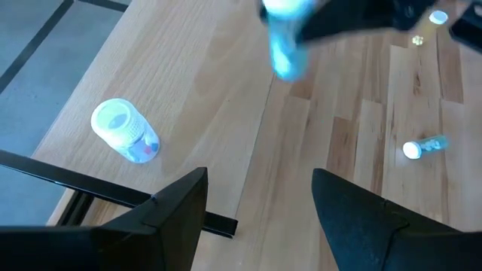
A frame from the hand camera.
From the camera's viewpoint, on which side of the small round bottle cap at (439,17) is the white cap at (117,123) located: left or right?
left
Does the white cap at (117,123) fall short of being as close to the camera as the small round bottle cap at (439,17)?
no
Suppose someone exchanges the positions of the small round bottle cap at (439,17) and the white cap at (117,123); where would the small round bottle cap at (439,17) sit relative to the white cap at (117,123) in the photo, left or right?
left
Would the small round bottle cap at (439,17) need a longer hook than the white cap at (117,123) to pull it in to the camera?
yes
